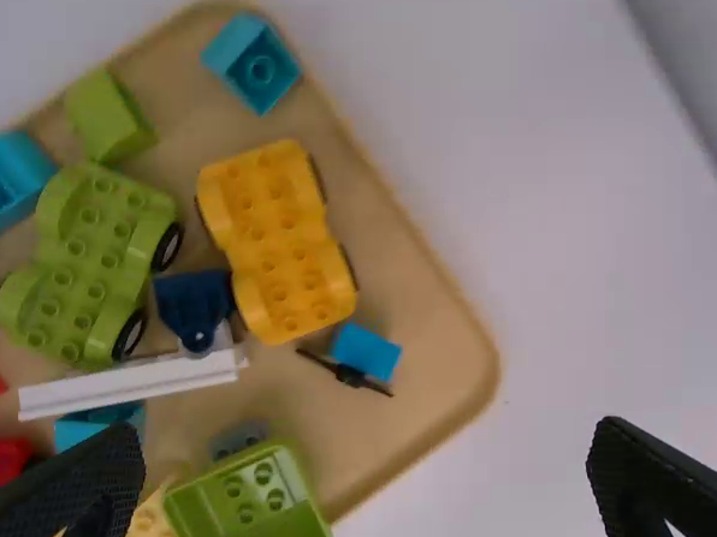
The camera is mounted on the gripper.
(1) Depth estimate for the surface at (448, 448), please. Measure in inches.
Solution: About 11.3 in.
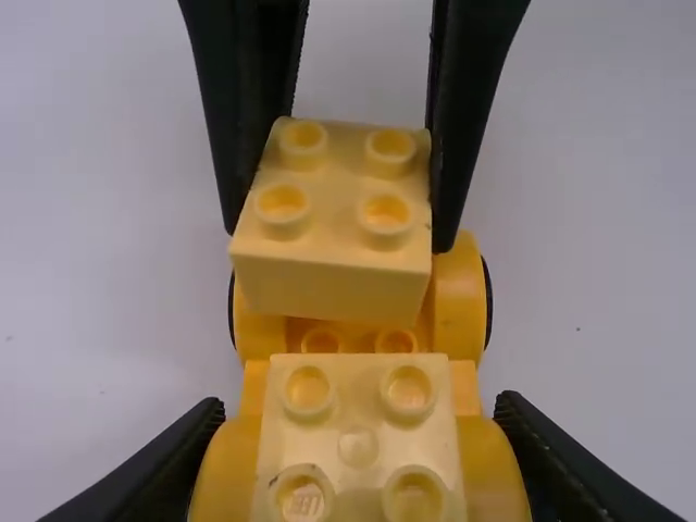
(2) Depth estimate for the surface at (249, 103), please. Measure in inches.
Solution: About 3.0 in.
